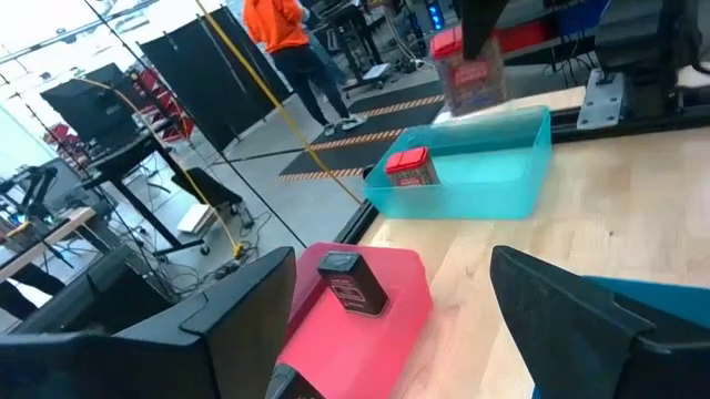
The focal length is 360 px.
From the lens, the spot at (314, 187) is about 3.01 m away.
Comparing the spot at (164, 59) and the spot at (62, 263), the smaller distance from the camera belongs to the spot at (62, 263).
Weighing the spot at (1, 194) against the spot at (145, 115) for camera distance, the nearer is the spot at (1, 194).
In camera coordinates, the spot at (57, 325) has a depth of 1.87 m.
